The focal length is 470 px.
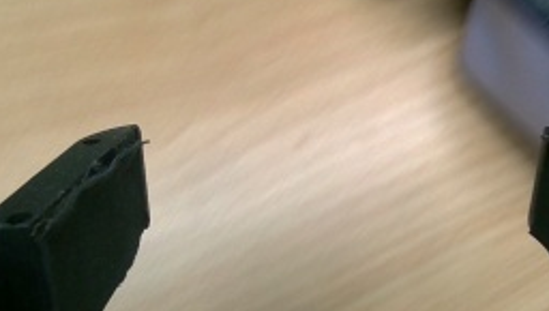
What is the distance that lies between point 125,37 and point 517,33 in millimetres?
146

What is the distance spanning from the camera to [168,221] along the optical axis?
0.15 metres

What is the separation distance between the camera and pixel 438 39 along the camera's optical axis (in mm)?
194

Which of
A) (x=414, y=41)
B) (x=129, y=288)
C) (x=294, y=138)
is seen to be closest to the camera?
(x=129, y=288)

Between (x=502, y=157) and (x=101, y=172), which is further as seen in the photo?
(x=502, y=157)

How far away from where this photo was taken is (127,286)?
0.14 meters

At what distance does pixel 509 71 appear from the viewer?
0.520ft

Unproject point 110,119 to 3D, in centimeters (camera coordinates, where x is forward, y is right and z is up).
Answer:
(16.8, -5.9, 1.3)

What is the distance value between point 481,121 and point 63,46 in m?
0.17

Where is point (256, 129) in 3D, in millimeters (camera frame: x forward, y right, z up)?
(169, -6, 10)

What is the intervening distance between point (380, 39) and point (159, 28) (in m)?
0.09

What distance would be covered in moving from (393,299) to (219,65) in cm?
10.5

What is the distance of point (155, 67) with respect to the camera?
17.9 centimetres

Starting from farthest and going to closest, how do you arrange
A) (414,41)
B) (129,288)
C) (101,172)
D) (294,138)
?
(414,41) → (294,138) → (129,288) → (101,172)

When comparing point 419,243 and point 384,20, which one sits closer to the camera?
point 419,243

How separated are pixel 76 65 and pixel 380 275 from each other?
5.27 inches

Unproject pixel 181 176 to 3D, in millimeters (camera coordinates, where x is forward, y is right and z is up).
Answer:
(159, -31, -7)

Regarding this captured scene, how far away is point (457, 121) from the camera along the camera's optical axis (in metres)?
0.17

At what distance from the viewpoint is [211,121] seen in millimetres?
170

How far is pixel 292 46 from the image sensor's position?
187 mm

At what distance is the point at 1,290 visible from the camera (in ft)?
0.21

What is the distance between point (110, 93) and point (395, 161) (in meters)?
0.11

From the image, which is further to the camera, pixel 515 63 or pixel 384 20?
pixel 384 20
